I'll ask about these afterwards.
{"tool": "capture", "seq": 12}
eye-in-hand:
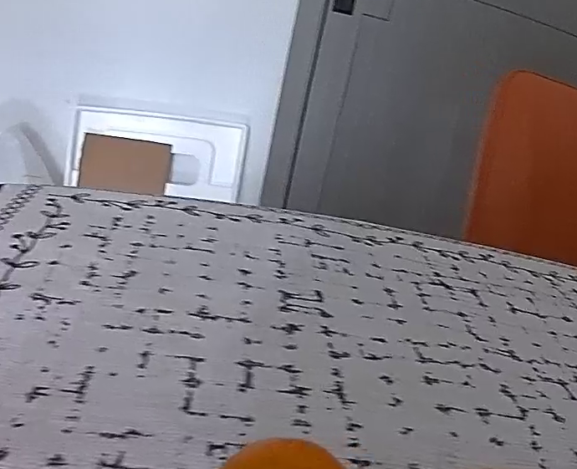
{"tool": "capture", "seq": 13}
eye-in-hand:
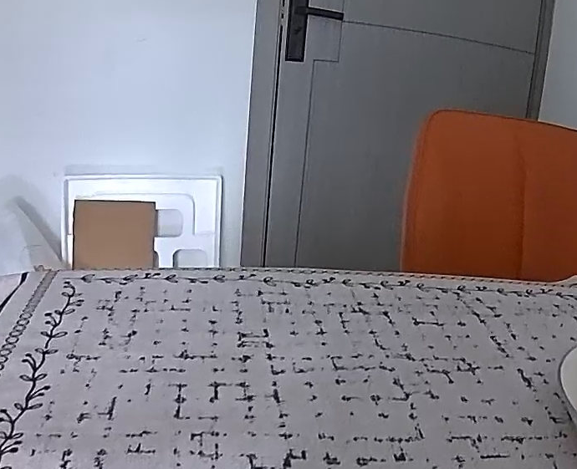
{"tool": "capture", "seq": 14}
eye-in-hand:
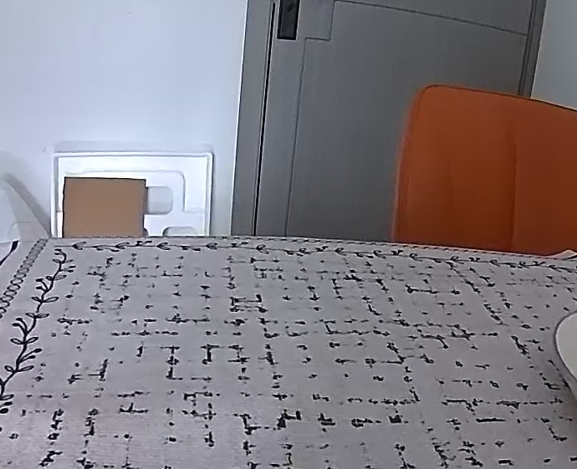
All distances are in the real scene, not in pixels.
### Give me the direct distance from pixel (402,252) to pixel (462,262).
About 6.3 cm.

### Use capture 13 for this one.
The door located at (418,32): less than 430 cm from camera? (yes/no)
Yes.

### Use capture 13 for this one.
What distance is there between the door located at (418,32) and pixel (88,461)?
About 166.8 cm.

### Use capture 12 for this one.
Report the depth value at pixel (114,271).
About 33.9 cm.

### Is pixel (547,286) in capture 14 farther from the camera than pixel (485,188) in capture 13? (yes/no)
No.

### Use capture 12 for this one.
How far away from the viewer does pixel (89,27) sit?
About 153.6 cm.

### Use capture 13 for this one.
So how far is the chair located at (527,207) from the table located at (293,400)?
About 67.5 cm.

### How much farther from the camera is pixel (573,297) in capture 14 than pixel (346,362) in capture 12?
26.8 cm.

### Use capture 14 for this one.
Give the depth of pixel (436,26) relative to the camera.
About 175.0 cm.

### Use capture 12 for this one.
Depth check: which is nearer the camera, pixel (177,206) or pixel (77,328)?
Pixel (77,328).

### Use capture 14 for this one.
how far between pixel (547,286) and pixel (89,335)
About 43.0 cm.

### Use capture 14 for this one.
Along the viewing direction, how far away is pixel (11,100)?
About 167.0 cm.

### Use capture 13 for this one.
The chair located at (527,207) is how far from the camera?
About 94.2 cm.

